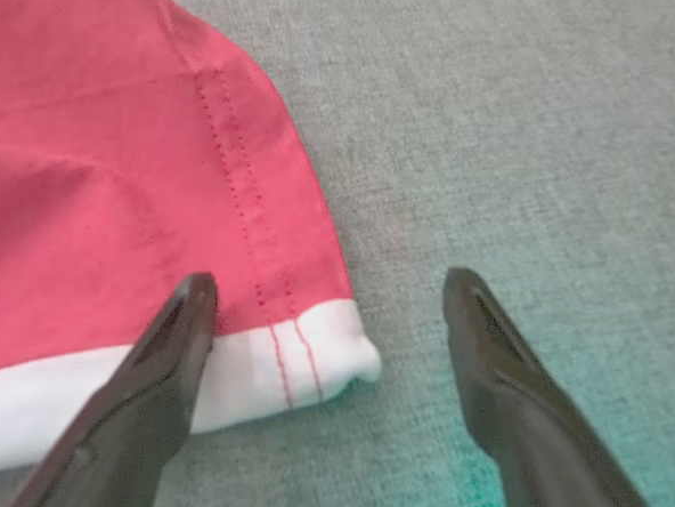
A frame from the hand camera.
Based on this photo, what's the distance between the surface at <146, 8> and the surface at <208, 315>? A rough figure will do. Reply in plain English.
The distance from the surface at <146, 8> to the surface at <208, 315> is 3 in.
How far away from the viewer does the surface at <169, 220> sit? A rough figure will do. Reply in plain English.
In this image, the depth of the surface at <169, 220> is roughly 5 in.
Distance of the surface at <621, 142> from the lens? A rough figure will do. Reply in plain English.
The camera's distance to the surface at <621, 142> comes out to 5 in.
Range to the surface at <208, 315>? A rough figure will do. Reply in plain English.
The z-distance from the camera to the surface at <208, 315> is 4 in.
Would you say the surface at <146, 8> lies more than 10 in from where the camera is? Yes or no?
no
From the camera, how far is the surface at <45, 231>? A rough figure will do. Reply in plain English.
The surface at <45, 231> sits 4 in from the camera.
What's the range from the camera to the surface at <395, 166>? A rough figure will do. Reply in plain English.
Looking through the camera, the surface at <395, 166> is about 5 in away.
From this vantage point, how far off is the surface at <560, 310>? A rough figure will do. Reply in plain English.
The depth of the surface at <560, 310> is 4 in.
